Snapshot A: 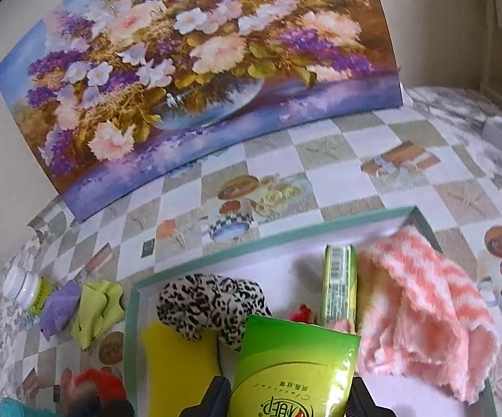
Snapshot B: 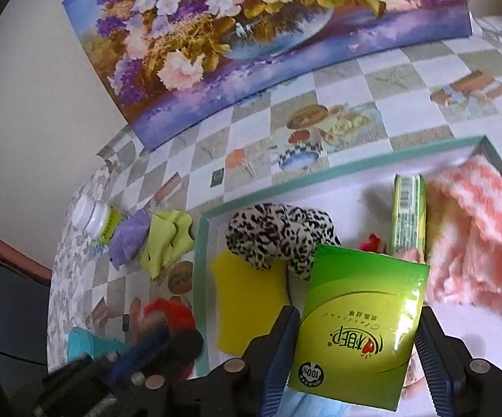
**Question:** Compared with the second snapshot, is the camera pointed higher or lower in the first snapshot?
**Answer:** Higher

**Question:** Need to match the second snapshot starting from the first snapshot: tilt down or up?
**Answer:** Down

